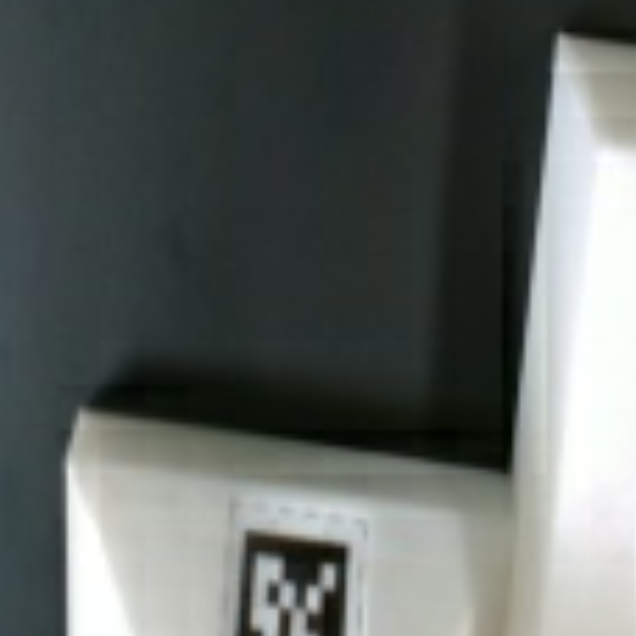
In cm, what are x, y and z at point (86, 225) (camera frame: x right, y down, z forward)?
(-4.2, -1.0, 16.9)

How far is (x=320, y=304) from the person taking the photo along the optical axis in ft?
0.565

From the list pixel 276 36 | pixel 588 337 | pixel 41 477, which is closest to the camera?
pixel 588 337

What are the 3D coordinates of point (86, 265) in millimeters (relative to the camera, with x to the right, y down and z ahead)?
(-43, -6, 171)

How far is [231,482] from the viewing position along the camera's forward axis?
17.4 cm

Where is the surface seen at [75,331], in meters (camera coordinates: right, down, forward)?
(-0.046, 0.001, 0.175)

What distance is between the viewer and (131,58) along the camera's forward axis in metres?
0.160

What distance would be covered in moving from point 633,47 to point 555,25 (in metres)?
0.015

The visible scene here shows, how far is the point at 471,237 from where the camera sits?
168mm

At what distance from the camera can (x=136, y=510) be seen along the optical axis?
0.172 m

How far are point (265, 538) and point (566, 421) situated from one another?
61 mm

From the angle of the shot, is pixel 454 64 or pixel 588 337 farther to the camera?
pixel 454 64

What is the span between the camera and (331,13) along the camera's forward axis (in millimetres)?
157

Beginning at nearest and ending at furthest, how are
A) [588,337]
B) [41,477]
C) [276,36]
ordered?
[588,337] → [276,36] → [41,477]

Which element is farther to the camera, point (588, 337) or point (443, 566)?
point (443, 566)

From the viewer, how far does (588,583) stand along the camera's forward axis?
15.1cm

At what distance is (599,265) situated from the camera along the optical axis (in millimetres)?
134

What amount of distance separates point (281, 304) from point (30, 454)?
2.08 inches

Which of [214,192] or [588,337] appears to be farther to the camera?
[214,192]

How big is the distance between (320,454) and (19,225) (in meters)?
0.061

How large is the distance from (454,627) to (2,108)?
0.326 ft

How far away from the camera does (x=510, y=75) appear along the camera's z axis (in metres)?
0.159
